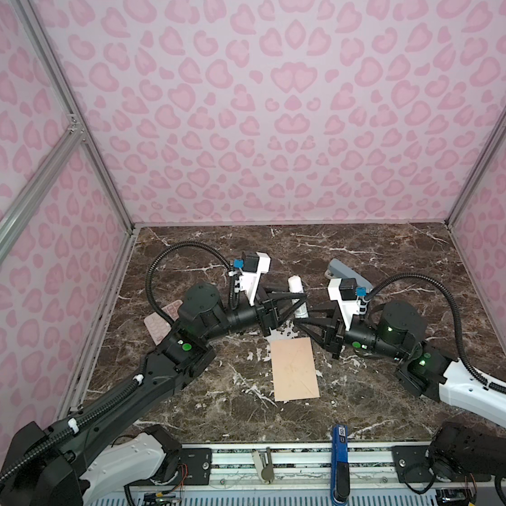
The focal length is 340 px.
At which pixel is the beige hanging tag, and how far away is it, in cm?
(264, 468), 72.6 cm
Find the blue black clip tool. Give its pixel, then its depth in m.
(340, 484), 0.709 m
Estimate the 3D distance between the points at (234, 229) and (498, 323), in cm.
89.2
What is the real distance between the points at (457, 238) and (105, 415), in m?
1.238
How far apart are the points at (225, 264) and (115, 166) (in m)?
0.708
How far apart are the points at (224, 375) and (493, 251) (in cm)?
89.6
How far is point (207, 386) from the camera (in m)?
0.869
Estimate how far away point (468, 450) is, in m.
0.612
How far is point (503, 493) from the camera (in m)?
0.614
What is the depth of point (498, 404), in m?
0.486
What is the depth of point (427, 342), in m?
0.606
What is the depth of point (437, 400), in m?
0.561
